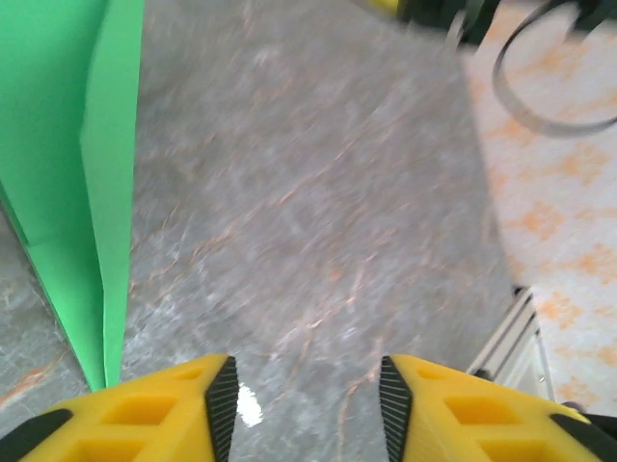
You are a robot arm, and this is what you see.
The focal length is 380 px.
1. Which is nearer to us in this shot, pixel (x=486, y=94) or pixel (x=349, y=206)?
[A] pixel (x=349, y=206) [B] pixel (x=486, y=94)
A
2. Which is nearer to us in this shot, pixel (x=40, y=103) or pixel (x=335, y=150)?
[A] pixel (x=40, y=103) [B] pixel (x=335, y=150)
A
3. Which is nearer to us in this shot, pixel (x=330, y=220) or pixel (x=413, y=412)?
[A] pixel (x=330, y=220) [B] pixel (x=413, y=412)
B
